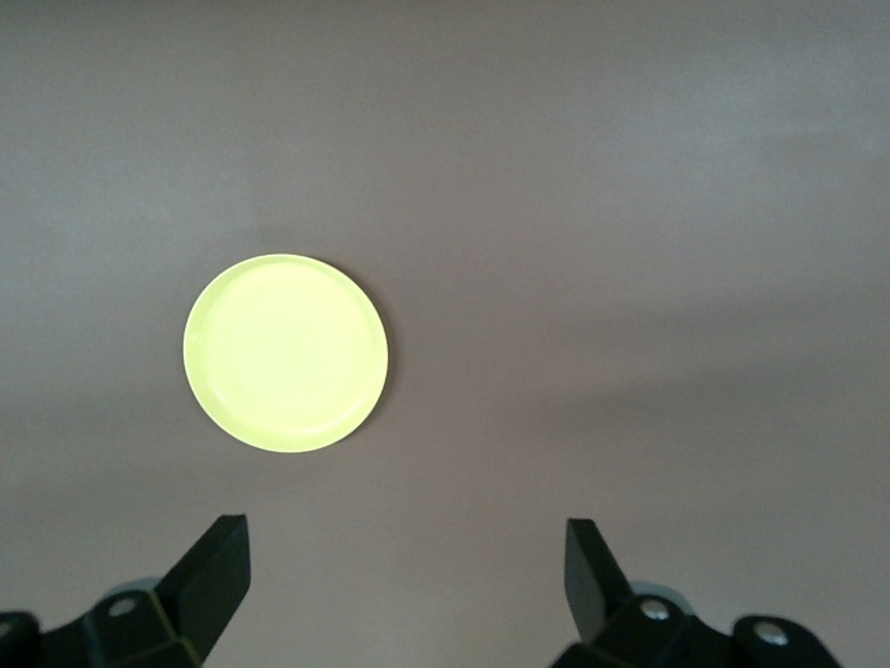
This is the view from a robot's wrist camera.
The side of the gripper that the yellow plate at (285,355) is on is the left.
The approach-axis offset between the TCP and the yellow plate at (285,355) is 34 cm.
